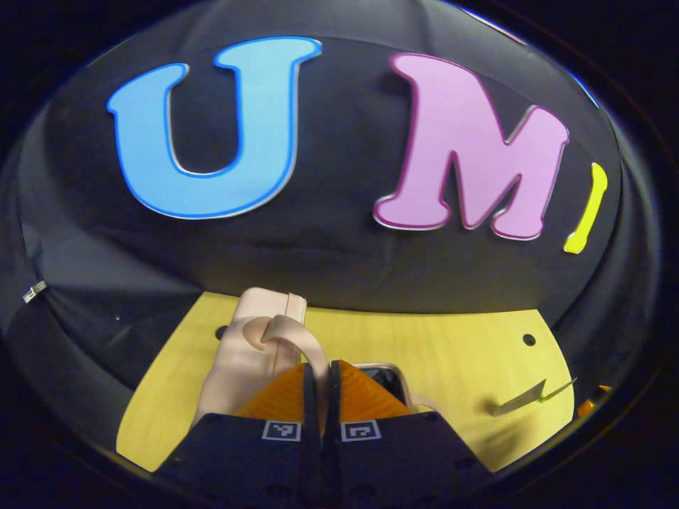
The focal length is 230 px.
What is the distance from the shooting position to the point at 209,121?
0.202m

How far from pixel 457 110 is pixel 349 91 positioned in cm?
14.6

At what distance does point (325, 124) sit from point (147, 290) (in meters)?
0.639

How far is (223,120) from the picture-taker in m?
0.206

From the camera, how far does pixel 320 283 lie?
449mm

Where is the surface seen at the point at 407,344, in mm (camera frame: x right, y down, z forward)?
(169, 246, 494)

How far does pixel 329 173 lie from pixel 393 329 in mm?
449

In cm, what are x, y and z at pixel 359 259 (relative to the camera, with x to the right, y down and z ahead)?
(3.5, 1.0, 38.9)

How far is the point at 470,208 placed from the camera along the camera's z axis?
310 millimetres

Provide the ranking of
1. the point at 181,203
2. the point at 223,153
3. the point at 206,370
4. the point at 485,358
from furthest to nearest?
the point at 485,358, the point at 206,370, the point at 181,203, the point at 223,153

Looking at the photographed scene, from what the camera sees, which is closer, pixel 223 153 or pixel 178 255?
pixel 223 153

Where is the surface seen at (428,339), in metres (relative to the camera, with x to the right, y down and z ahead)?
(0.231, 0.243, 0.508)

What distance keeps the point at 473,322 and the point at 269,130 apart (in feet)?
2.307

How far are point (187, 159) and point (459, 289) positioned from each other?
58.2 centimetres

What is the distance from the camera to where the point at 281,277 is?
0.440m

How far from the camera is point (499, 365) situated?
41.4cm

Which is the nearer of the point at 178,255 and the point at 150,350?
the point at 178,255

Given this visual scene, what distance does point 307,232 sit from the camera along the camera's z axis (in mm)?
342

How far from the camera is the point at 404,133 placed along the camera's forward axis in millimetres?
241

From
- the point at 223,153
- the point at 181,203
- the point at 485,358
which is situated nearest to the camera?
the point at 223,153

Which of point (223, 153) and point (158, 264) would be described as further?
point (158, 264)

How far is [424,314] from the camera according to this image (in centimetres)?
58.2

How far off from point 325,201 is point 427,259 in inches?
8.52
